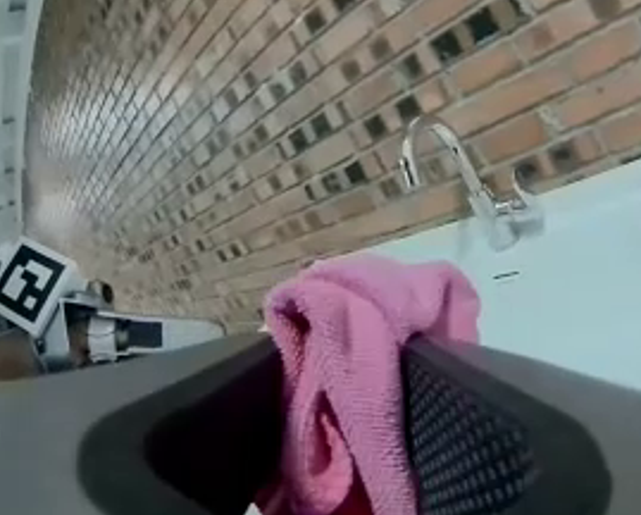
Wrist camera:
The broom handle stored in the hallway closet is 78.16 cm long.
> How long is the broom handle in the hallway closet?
The broom handle is 78.16 cm long.
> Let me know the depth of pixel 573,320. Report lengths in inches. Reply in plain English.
18.1in from the camera.
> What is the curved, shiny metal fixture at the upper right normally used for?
Dispensing water
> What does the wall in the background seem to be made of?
Brick
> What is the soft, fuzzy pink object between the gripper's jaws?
A cloth or towel
